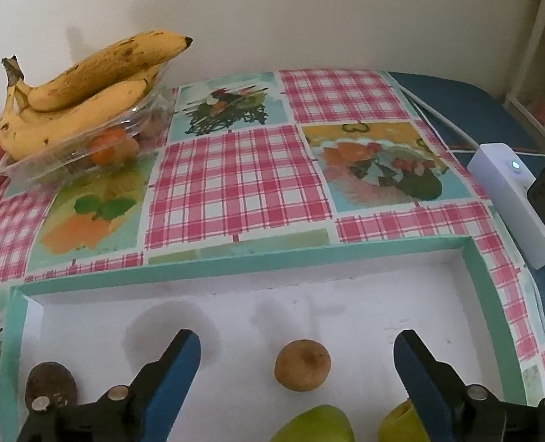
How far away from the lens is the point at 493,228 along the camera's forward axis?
0.561 feet

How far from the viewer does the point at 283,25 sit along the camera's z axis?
29.6 centimetres

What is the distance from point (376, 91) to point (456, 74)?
18.3 cm

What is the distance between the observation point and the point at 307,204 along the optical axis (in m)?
0.19

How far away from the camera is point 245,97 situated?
299 mm

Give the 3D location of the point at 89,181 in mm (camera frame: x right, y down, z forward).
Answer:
(-171, -41, 235)

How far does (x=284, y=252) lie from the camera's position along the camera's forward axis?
141mm

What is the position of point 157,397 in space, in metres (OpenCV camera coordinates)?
(-0.034, 0.048, 0.067)

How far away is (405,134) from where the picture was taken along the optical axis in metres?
0.25

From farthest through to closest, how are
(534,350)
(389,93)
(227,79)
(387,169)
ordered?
1. (227,79)
2. (389,93)
3. (387,169)
4. (534,350)

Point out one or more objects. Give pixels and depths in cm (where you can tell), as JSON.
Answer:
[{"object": "white power strip", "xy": [515, 200], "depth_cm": 17.2}, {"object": "checked fruit-print tablecloth", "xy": [239, 177], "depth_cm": 21.3}, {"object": "dark avocado", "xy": [51, 386]}, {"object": "small brown round fruit", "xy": [302, 365], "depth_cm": 11.6}]

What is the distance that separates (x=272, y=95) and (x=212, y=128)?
7.9cm

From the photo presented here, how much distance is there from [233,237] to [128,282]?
69mm

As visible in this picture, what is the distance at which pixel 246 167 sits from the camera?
221 millimetres

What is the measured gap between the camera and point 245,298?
0.16 m

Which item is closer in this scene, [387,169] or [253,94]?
[387,169]

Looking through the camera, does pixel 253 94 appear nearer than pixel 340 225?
No

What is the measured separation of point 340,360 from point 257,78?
311 mm
